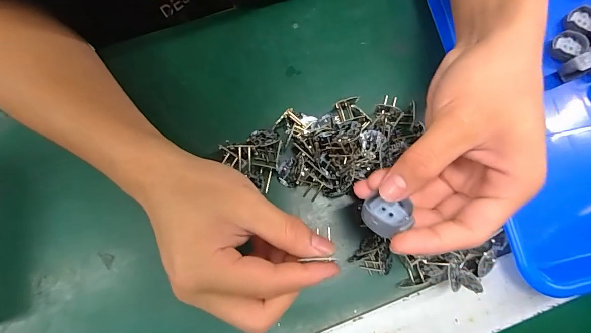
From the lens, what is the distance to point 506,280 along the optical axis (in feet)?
0.904

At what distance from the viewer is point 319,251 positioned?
20.5cm

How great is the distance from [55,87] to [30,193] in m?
0.114

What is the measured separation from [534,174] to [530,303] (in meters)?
0.156

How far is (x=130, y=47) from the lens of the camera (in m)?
0.304

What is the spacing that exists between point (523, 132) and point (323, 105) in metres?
0.168

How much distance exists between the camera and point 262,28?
0.326 m

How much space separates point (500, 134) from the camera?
173 millimetres

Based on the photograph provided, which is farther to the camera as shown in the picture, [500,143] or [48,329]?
[48,329]

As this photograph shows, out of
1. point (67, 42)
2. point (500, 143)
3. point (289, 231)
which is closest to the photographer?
point (500, 143)

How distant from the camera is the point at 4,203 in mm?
293

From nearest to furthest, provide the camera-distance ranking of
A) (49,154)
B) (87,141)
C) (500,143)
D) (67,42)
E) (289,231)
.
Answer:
(500,143) < (289,231) < (87,141) < (67,42) < (49,154)

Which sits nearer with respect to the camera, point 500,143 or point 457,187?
point 500,143

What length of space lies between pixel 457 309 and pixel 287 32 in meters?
0.281

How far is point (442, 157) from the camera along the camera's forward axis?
176 mm

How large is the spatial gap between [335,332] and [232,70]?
0.786ft

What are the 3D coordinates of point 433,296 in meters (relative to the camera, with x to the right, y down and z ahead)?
(0.111, 0.104, 0.274)

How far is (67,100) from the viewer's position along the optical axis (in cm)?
23.5

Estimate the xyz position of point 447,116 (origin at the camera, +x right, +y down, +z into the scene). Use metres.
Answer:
(0.080, -0.026, 0.177)

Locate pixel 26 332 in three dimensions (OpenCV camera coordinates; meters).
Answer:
(-0.202, 0.125, 0.267)

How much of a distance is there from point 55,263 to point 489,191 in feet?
1.042

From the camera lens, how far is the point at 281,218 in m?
0.204

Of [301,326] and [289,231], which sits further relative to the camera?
[301,326]
